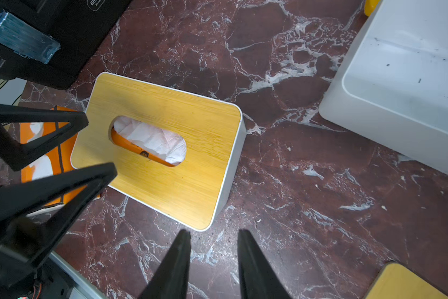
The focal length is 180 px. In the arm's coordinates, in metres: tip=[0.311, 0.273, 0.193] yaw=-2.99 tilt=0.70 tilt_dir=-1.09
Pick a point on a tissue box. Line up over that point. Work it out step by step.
Tissue box: pixel (186, 190)
Going straight down, the gripper lands at: (244, 198)
Error right in the picture ≈ -0.052 m
Error up in the picture ≈ 0.015 m
Picture right, in the arm's axes = (cos(yaw), sin(yaw)) = (cos(-2.99), sin(-2.99)) = (-0.989, -0.151)
Picture up, in the arm's axes = (-sin(yaw), cos(yaw)) = (0.151, -0.989)
Move = error right × picture right + error up × picture up = -0.052 × (-0.989, -0.151) + 0.015 × (0.151, -0.989) = (0.054, -0.007) m
Goal = tip + move = (0.311, 0.273) + (0.054, -0.007) = (0.365, 0.266) m
Length of the move = √(0.054² + (-0.007)²) = 0.054 m
Already lined up (within 0.02 m)? 0.054 ≥ 0.02, so no
